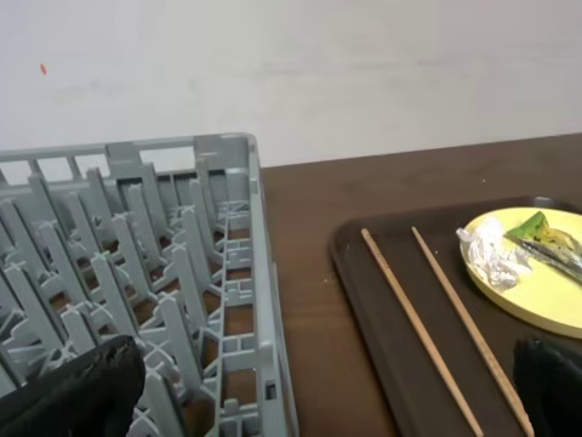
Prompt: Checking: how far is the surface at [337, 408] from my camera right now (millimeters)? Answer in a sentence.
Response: That's 262 millimetres.

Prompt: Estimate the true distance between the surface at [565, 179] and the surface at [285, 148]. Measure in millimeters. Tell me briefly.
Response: About 414 millimetres apart.

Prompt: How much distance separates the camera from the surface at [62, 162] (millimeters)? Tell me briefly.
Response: 506 millimetres or so.

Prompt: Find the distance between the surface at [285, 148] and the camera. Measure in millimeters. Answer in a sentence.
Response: It's about 624 millimetres away.

